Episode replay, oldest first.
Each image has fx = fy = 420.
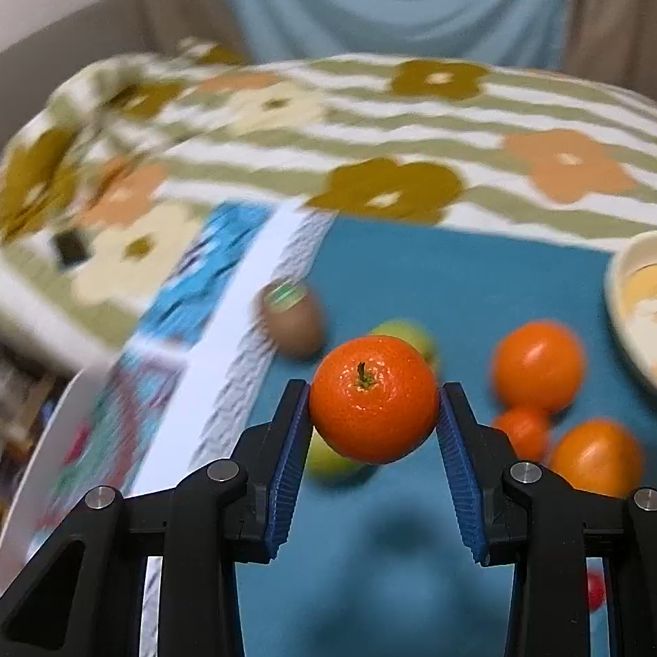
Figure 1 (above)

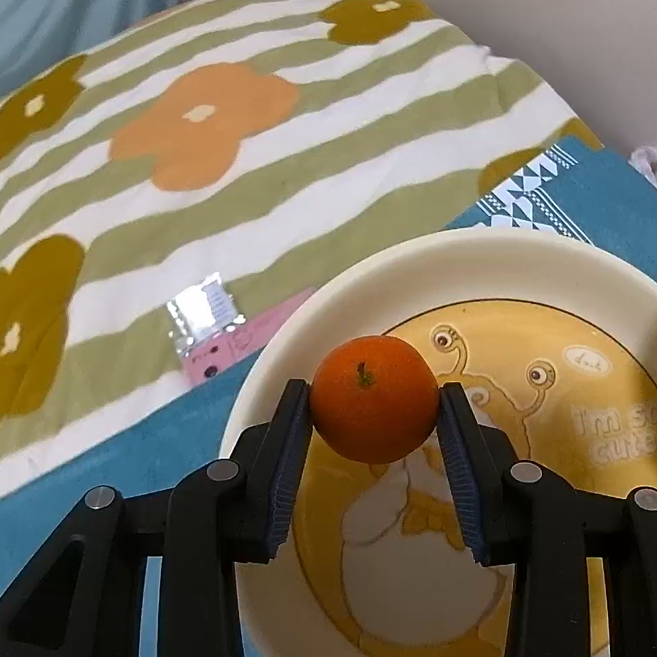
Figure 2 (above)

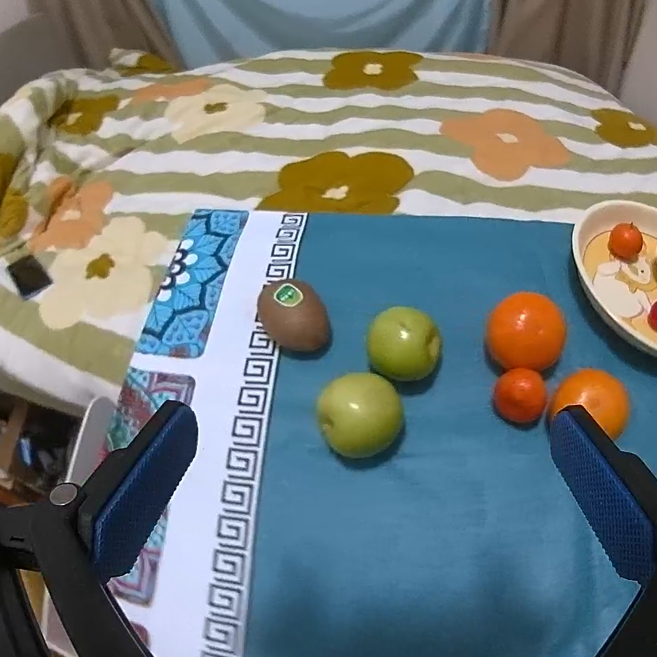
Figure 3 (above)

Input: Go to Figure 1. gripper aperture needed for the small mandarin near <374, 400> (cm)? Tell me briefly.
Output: Roughly 3.5 cm.
